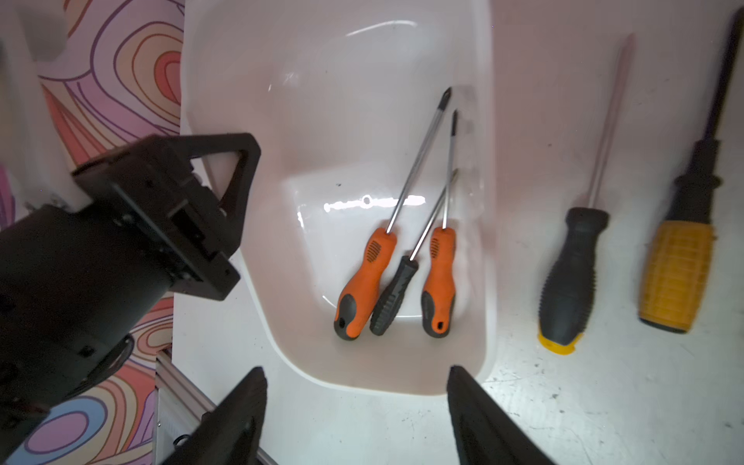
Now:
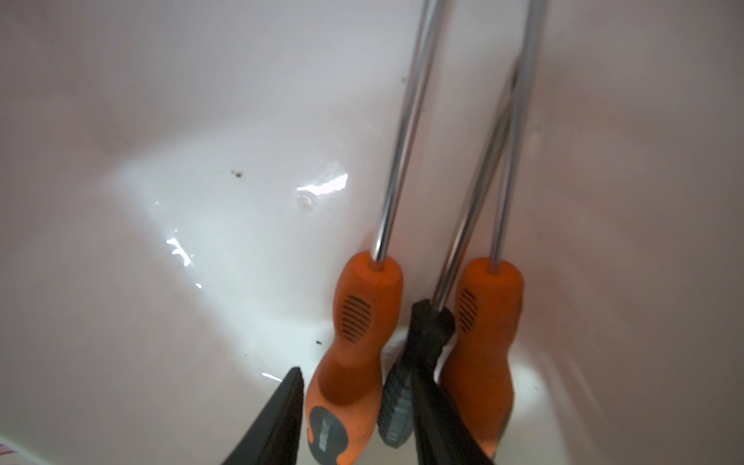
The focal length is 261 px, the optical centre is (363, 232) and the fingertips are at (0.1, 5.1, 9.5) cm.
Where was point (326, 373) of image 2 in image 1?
[354, 278]
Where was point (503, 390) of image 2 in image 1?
[450, 286]
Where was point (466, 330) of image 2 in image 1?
[434, 256]
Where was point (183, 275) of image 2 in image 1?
[298, 232]
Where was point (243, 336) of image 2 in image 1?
[316, 274]
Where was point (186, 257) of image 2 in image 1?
[302, 222]
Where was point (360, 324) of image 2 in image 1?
[375, 254]
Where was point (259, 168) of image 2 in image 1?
[349, 183]
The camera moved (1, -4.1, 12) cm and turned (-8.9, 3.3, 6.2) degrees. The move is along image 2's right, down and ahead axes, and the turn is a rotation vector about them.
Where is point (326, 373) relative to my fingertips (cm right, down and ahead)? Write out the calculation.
Same point in image 1: (354, 278)
Lens distortion: small
Corrected for the turn = (354, 278) rotated by (8.9, -3.3, -6.2) degrees = (342, 239)
Shift in y = 239 − 373 = -134 px
Pixels from centre = 239 − 232 = 7 px
Depth = (focal length × move down − pixels from centre × move ahead) ÷ shift = (261 × (-4.1) − 7 × 12) ÷ (-134) = (-1070.1 − 84) ÷ (-134) = -1154.1 ÷ (-134) = 8.6 cm
Right of the camera ≈ -1.2 cm
Down from the camera ≈ 4.3 cm
Offset = (right, down, depth) − fingertips = (-1.2, 4.3, 8.6) − (0.1, 5.1, 9.5) = (-1.3, -0.8, -0.9) cm
Would closing now pinch that exact spot? maybe
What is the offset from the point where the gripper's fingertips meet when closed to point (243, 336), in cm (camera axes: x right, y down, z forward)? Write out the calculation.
Same point in image 1: (316, 274)
Lens distortion: small
Corrected for the turn = (316, 274) rotated by (8.9, -3.3, -6.2) degrees = (304, 239)
Shift in y = 239 − 336 = -97 px
Pixels from centre = 239 − 232 = 7 px
Depth = (focal length × move down − pixels from centre × move ahead) ÷ shift = (261 × (-4.1) − 7 × 12) ÷ (-97) = (-1070.1 − 84) ÷ (-97) = -1154.1 ÷ (-97) = 11.9 cm
Right of the camera ≈ -5.5 cm
Down from the camera ≈ 4.4 cm
Offset = (right, down, depth) − fingertips = (-5.5, 4.4, 11.9) − (0.1, 5.1, 9.5) = (-5.6, -0.7, 2.4) cm
Would closing now pinch that exact spot? no
